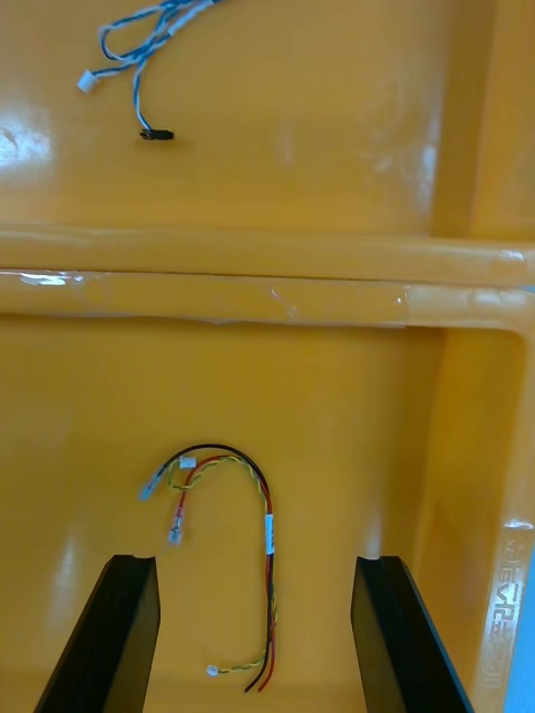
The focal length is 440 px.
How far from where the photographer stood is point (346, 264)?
0.502 ft

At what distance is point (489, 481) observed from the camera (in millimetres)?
183

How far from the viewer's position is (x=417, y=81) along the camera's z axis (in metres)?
0.199

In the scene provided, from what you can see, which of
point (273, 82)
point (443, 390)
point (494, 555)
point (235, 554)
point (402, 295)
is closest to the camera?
point (402, 295)

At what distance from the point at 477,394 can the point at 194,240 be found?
140mm

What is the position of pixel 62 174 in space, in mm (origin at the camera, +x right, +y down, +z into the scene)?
(-94, -87, 209)

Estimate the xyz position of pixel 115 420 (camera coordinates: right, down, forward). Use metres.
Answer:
(-0.076, 0.034, 0.235)

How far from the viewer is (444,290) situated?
0.154m

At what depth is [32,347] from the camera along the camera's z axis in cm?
22.7

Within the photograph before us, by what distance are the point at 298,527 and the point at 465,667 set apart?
9.8 cm

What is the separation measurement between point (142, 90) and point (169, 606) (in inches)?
10.91

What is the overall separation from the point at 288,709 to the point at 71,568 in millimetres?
161

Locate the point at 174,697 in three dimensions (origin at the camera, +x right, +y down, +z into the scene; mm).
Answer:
(-52, 214, 272)

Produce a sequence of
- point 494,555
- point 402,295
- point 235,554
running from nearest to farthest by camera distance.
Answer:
point 402,295 < point 494,555 < point 235,554

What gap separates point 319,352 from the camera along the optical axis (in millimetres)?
226

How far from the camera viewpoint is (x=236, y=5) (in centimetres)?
19.3

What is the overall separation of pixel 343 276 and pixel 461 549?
0.144 meters

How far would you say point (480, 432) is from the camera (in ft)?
0.630

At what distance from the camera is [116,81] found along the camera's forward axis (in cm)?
20.0

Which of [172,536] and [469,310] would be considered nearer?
[469,310]

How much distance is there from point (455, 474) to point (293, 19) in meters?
0.224

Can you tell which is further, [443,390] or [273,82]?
[443,390]

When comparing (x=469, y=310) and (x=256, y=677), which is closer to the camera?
(x=469, y=310)
